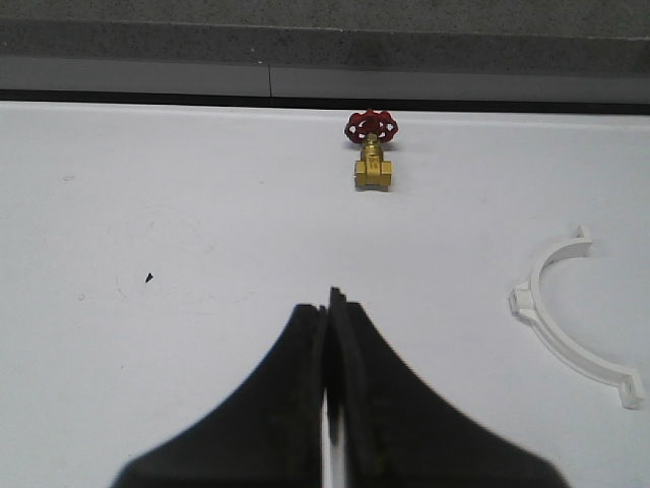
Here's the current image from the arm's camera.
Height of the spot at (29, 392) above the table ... 0 centimetres.
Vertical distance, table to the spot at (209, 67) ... 4 centimetres.
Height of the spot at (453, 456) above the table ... 28 centimetres.
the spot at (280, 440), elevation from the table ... 27 centimetres.
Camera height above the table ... 34 centimetres.
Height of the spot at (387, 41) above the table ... 8 centimetres.
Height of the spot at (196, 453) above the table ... 28 centimetres.
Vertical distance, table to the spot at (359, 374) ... 26 centimetres.
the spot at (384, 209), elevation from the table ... 0 centimetres.
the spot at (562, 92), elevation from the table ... 2 centimetres.
